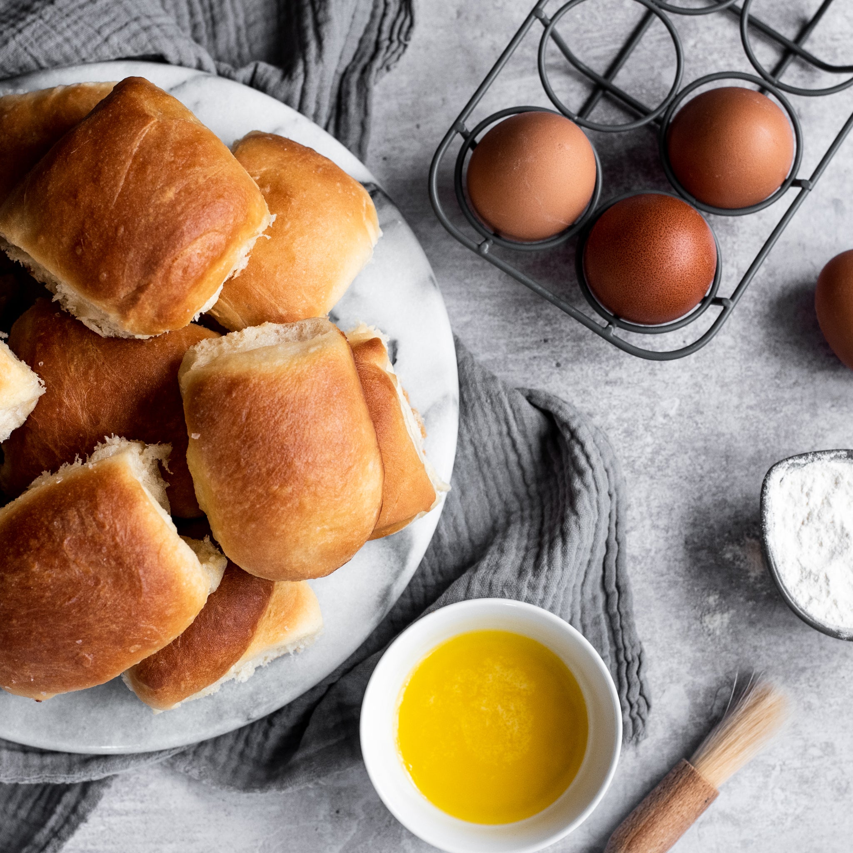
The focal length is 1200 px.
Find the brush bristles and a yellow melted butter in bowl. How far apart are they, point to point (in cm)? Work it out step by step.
Brush bristles: at (741, 732), depth ≈ 44.0 cm
Yellow melted butter in bowl: at (492, 726), depth ≈ 40.8 cm
Offset across the image ≈ 9.4 cm
Depth offset = 44.0 − 40.8 = 3.2 cm
Total distance = √(offset across the image² + depth offset²) = √(9.4² + 3.2²) = 9.9 cm
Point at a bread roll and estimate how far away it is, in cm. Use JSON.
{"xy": [283, 447], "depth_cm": 34.8}
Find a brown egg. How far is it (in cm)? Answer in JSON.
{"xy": [650, 258], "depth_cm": 39.5}
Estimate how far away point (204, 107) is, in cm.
40.8
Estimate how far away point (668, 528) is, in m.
0.450
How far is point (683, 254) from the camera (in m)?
0.398
